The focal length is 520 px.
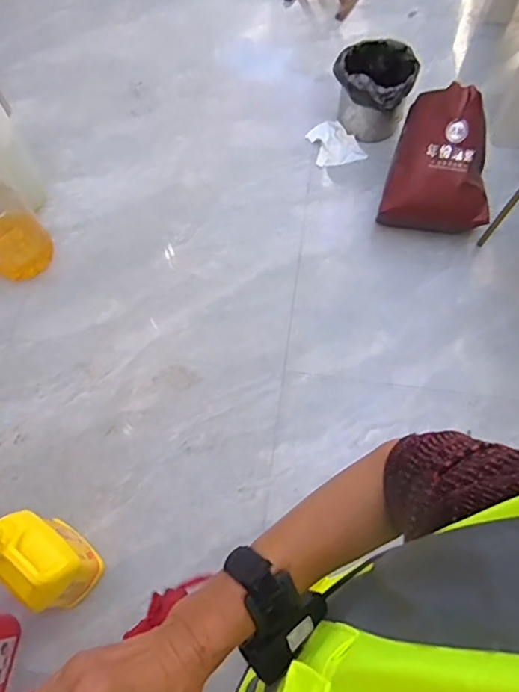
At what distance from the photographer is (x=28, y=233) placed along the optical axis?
160.9 centimetres

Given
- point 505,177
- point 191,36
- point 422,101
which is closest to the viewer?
point 422,101

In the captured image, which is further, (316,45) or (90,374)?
(316,45)

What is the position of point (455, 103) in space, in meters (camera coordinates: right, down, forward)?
(0.525, -0.649, 1.403)

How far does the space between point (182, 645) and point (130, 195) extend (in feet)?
5.409

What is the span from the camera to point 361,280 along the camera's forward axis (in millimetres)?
1593

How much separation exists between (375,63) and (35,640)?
1950mm

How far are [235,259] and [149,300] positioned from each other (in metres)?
0.296

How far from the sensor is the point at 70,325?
155.7cm

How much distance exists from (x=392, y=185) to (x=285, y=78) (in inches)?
35.26

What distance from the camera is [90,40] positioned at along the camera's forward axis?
212.8 cm

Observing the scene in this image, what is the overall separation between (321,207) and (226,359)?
1.992 feet

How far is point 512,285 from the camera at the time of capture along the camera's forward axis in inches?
61.76

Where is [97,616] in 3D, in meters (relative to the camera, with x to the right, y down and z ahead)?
(-0.391, 0.653, 1.267)

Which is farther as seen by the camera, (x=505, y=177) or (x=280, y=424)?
(x=505, y=177)

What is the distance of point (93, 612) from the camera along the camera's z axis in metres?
1.262

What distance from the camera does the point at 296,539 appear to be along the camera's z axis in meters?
0.380

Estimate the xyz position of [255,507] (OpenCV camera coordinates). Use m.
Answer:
(-0.010, 0.396, 1.283)

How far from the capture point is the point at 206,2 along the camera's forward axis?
219.4cm

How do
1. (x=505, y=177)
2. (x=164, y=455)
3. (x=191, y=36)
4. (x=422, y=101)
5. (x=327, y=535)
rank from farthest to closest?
1. (x=191, y=36)
2. (x=505, y=177)
3. (x=422, y=101)
4. (x=164, y=455)
5. (x=327, y=535)

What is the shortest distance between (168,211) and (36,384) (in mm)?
695

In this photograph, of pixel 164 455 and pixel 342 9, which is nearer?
pixel 164 455

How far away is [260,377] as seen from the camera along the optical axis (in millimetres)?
1461
